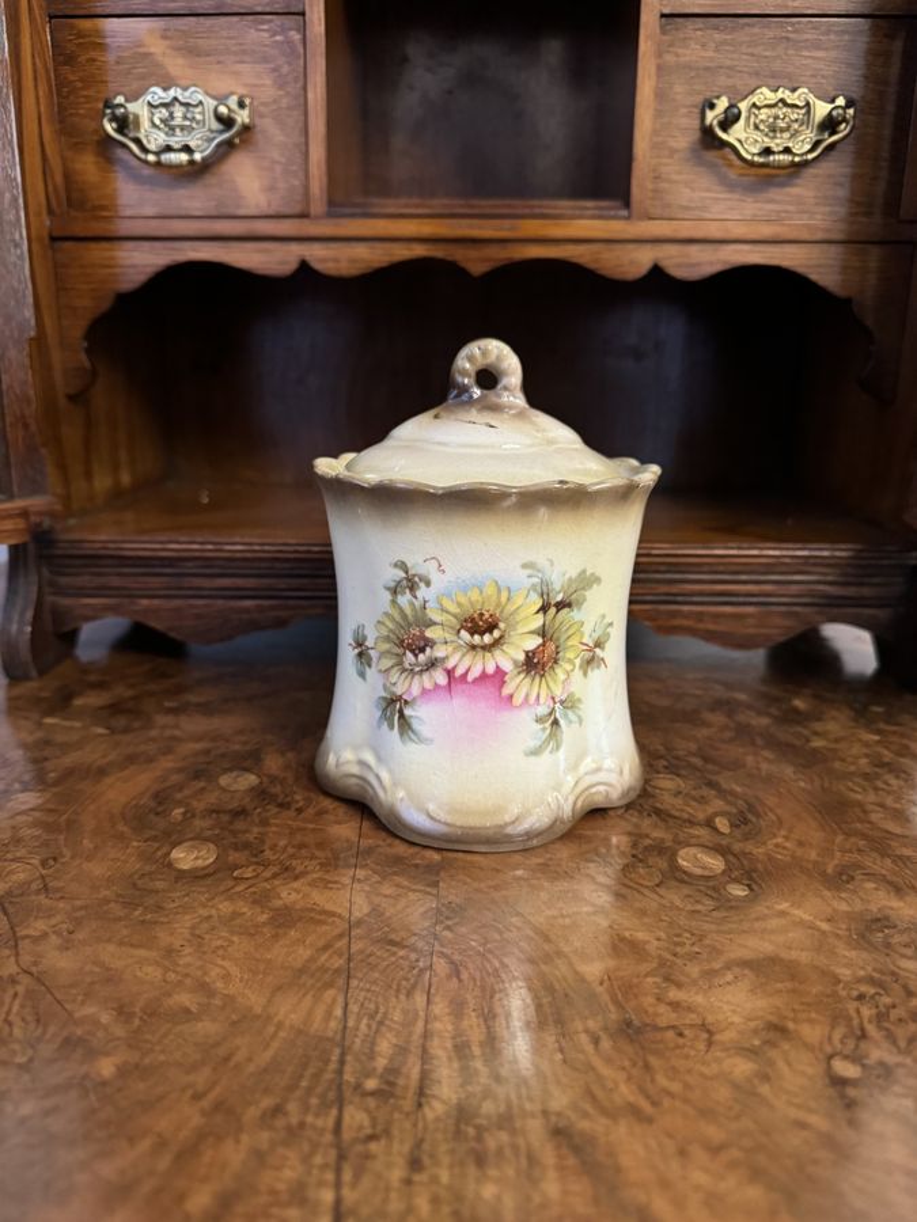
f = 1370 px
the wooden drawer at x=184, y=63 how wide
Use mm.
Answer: 109 mm
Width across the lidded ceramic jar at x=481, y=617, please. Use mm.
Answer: 101 mm
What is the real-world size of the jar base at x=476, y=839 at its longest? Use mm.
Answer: 115 mm
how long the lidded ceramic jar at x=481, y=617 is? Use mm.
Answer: 180 mm
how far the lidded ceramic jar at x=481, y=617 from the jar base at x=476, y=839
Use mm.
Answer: 80 mm
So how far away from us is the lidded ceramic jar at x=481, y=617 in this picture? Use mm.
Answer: 473 mm
